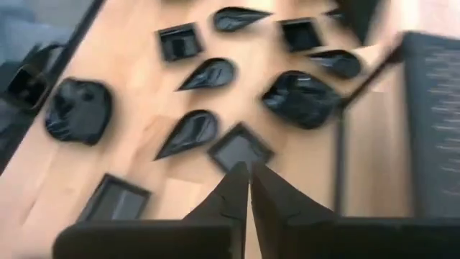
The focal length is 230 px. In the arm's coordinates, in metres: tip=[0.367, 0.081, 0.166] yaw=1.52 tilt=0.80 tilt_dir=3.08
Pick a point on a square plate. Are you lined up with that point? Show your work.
Square plate: at (238, 147)
Spot straight below the gripper: (236, 213)
Offset right in the image: about 0.004 m
Offset up in the image: about 0.077 m
Image right, in the arm's axes = (cos(yaw), sin(yaw)) = (cos(1.52), sin(1.52)) = (0.051, 0.999)
Image up, in the arm's axes = (-sin(yaw), cos(yaw)) = (-0.999, 0.051)
Move = offset right * image right + offset up * image up = 0.004 * (0.051, 0.999) + 0.077 * (-0.999, 0.051) = (-0.077, 0.008) m
Target = tip + move = (0.367, 0.081) + (-0.077, 0.008) = (0.290, 0.089) m
Distance to move = sqrt((-0.077)^2 + 0.008^2) = 0.077 m
Lined up (within 0.02 m)? 0.077 >= 0.02, so no
